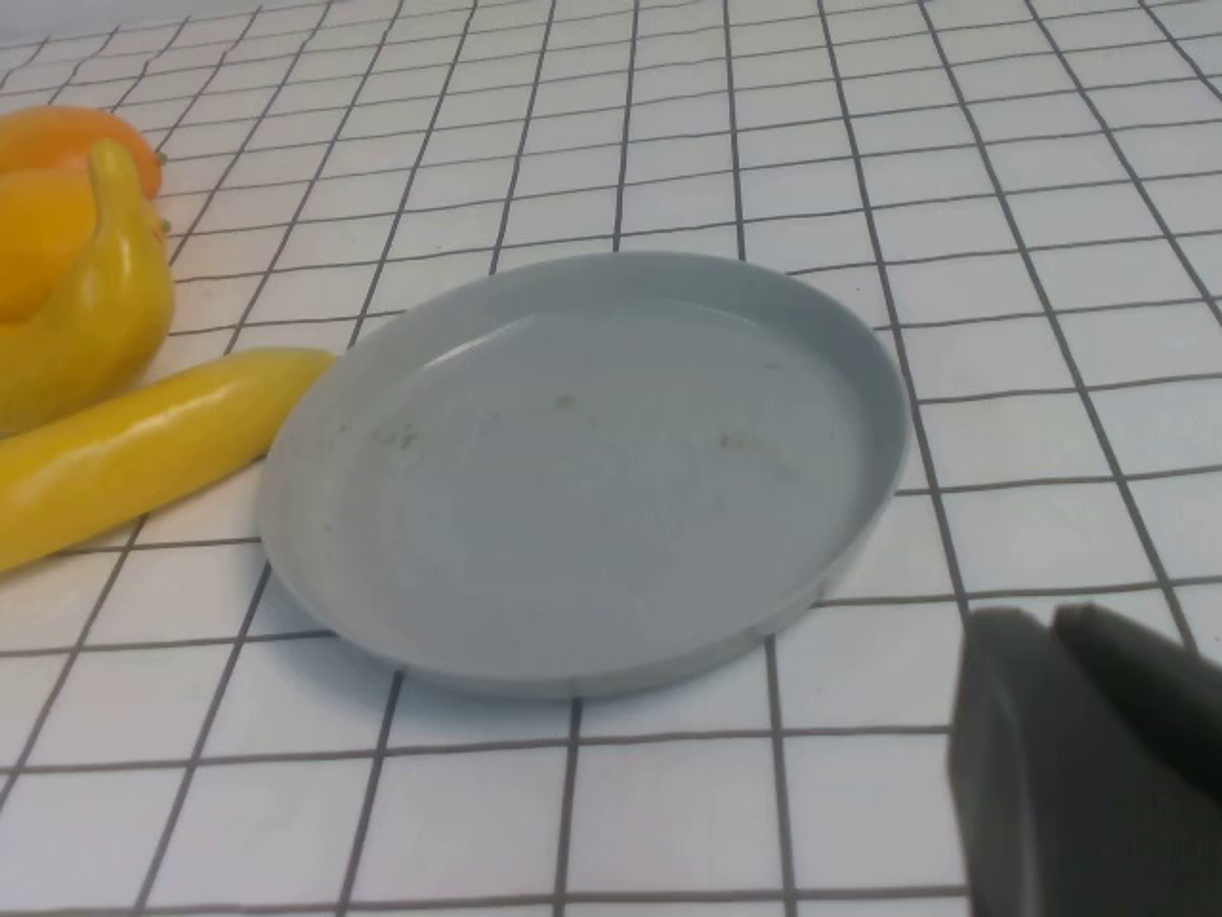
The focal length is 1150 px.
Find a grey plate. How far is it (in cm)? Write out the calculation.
Location: (592, 469)
Edge pixels: (264, 475), (896, 475)
Span in pixels = 896 − 264 = 632 px
Actual span ≈ 18.7 cm
Depth = focal length × actual span ÷ span in pixels = 1150 × 18.7 ÷ 632 = 34.0 cm
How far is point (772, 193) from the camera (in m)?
0.482
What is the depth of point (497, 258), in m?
0.476
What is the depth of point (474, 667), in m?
0.304
